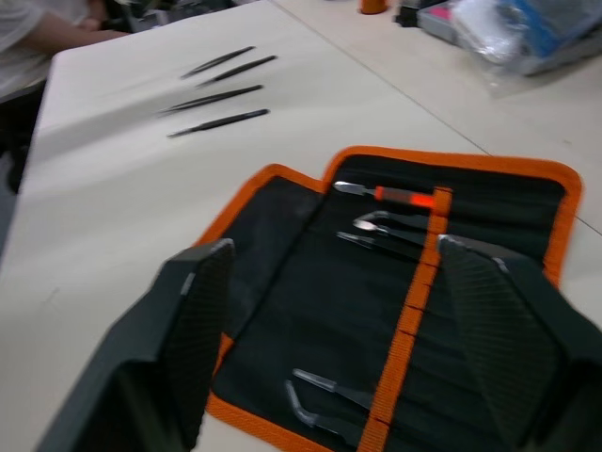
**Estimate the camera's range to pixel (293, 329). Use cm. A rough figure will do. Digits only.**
21

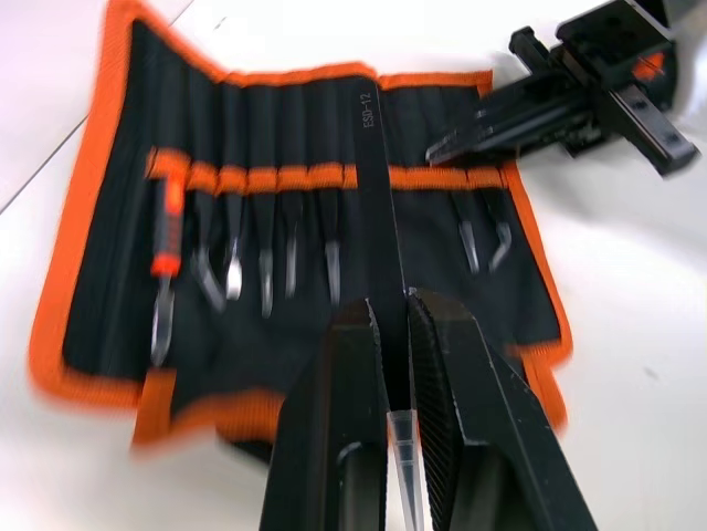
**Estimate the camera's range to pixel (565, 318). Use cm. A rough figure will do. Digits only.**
19

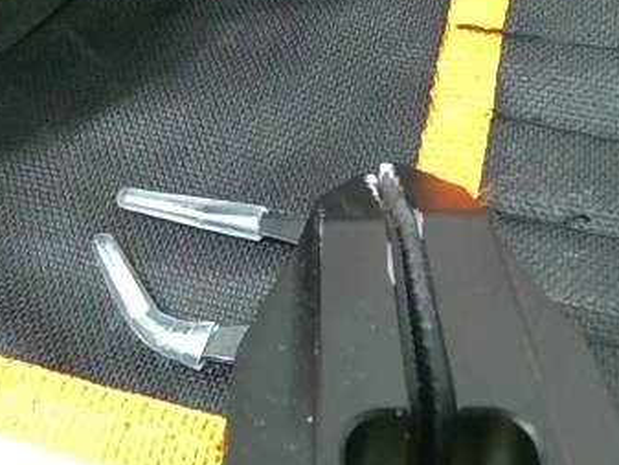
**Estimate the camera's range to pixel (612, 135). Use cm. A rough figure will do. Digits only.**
10

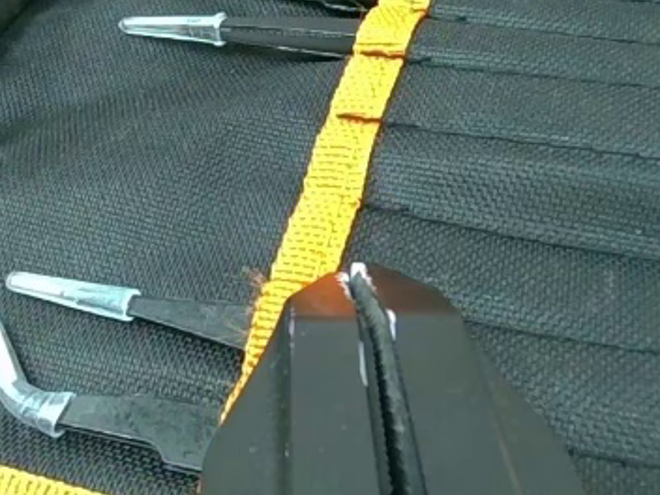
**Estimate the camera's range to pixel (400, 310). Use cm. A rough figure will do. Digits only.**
9

